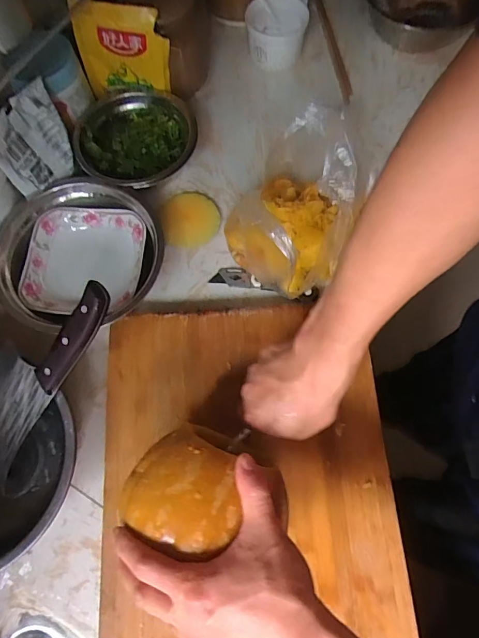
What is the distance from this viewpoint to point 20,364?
433 mm

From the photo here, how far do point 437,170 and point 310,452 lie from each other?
0.33 metres

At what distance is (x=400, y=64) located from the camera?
2.241ft

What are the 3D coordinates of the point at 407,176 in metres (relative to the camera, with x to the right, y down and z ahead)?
(0.097, -0.083, 0.238)

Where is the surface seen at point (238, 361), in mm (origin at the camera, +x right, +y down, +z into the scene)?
(-2, 52, 497)

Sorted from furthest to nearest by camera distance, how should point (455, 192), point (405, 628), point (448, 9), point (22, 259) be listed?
point (448, 9)
point (22, 259)
point (405, 628)
point (455, 192)

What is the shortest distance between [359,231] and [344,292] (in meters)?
0.04

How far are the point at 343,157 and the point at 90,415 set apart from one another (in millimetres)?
424

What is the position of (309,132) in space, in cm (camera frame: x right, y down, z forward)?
(8.4, -22.6, 49.5)

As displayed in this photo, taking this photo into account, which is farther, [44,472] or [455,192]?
[44,472]

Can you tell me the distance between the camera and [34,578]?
0.45 m

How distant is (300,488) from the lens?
0.45 metres

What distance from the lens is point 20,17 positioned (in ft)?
1.48

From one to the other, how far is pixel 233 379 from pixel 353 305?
0.751 ft

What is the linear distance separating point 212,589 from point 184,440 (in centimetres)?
11.3

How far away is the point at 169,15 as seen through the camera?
60.9 cm

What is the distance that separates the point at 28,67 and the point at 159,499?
528mm

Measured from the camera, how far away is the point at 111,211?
21.65 inches

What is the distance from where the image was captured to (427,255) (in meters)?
0.25

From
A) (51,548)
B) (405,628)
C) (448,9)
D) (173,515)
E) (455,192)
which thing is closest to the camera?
(455,192)

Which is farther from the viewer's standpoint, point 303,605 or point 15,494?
point 15,494

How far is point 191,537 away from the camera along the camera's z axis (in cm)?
30.2

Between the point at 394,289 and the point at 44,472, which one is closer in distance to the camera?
the point at 394,289
